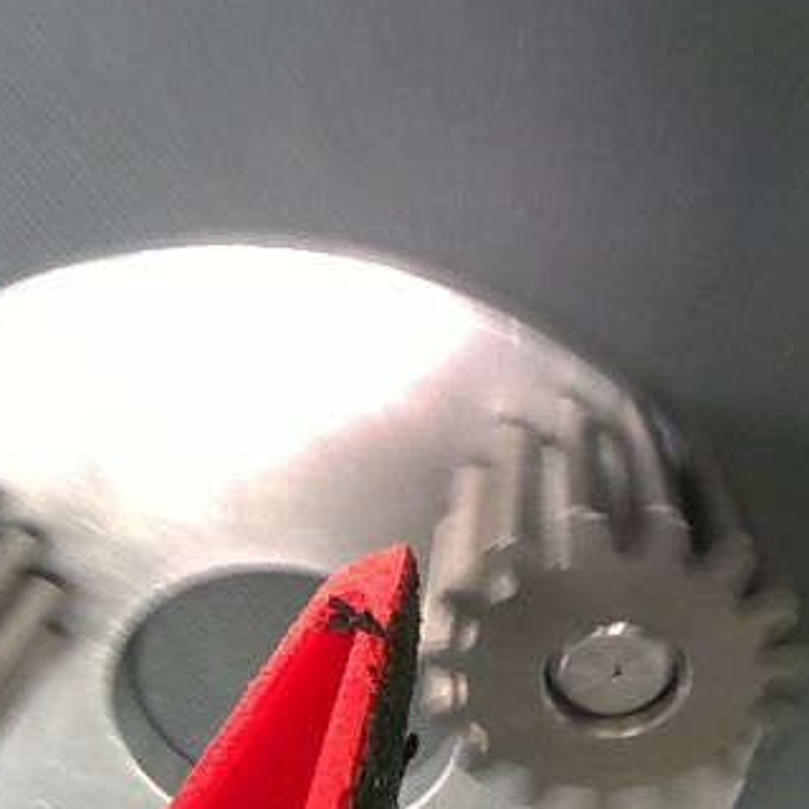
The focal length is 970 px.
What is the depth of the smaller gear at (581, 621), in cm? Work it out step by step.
Real span ≈ 4.6 cm
Opposite edges: (459, 473), (707, 773)
Apparent span = √((707 − 459)² + (773 − 473)²) = 389 px
Depth = focal length × real span ÷ apparent span = 970 × 4.6 ÷ 389 = 11.5 cm
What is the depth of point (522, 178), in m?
0.123
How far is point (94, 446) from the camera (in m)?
0.127
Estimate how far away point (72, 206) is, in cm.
12.3
